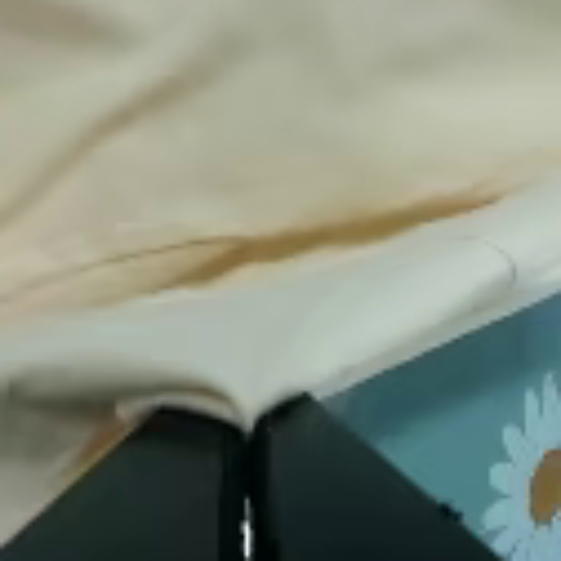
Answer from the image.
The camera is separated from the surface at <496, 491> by 0.508 metres.
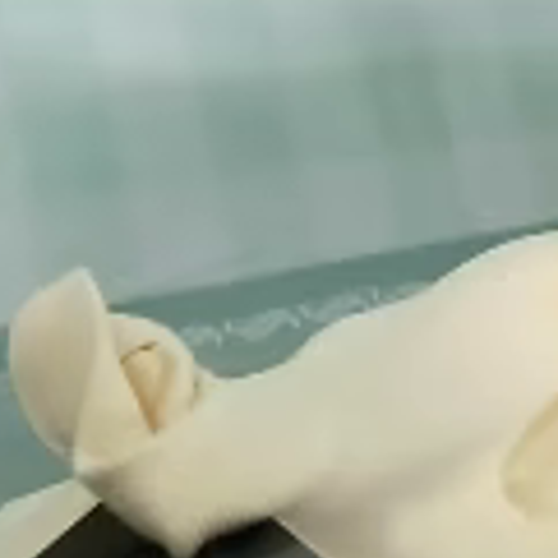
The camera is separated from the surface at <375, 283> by 0.472 metres.
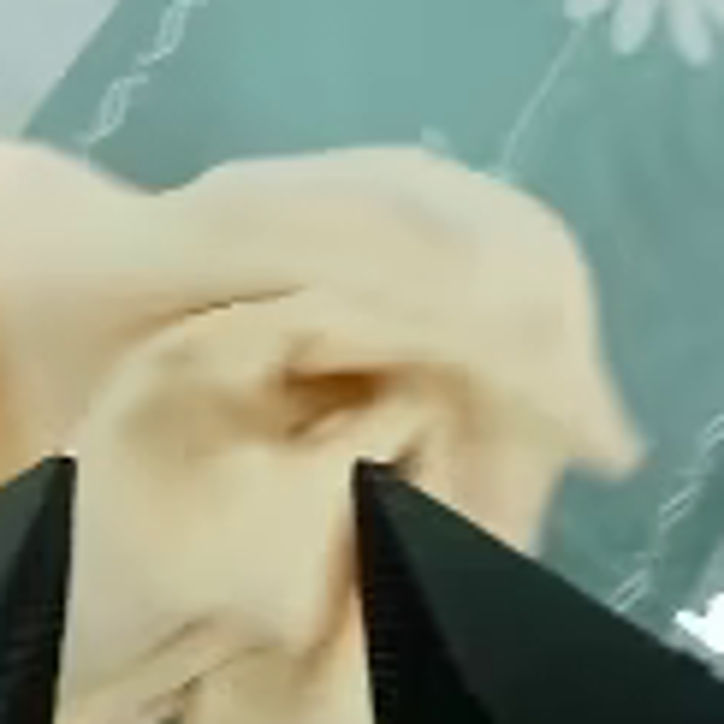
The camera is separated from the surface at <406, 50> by 0.480 metres.
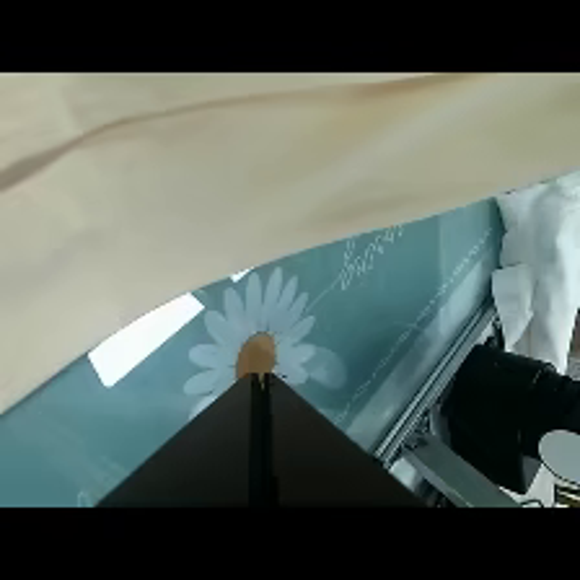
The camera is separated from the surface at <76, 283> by 0.294 metres.
